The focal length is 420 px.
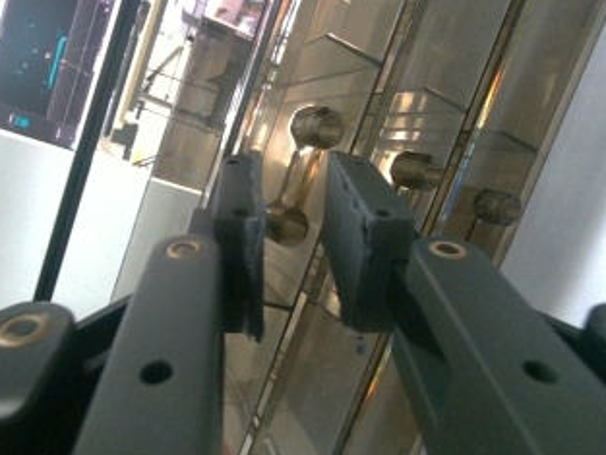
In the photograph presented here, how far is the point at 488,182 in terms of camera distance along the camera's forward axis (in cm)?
13.9

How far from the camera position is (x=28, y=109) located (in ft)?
3.51

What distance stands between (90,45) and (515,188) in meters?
1.25

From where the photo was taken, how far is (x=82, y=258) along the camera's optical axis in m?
1.29

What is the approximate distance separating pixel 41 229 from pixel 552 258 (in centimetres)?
131.6

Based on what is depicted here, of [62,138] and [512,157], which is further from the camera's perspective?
[62,138]

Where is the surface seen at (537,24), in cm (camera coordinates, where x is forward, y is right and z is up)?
(13.2, 7.0, 6.1)

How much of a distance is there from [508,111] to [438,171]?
0.04m

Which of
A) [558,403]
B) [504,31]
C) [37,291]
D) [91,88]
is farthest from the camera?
[91,88]

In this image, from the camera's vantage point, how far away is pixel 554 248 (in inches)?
5.43

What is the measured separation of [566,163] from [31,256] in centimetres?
134.7

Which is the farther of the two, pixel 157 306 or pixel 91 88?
pixel 91 88

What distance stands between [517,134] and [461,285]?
3.49 inches

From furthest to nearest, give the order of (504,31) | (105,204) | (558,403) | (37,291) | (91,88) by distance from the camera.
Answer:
1. (105,204)
2. (91,88)
3. (37,291)
4. (504,31)
5. (558,403)

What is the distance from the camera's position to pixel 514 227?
147 mm

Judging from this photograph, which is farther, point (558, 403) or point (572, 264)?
point (572, 264)

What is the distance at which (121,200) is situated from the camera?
4.306ft

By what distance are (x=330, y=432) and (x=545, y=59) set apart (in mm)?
137

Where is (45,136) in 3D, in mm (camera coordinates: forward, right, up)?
(1106, -722, 256)

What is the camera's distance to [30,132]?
3.561ft

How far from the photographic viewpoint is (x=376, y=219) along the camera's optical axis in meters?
0.08

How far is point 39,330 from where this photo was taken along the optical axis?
0.195ft

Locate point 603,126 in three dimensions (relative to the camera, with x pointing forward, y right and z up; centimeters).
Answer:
(13.6, 9.0, 3.1)
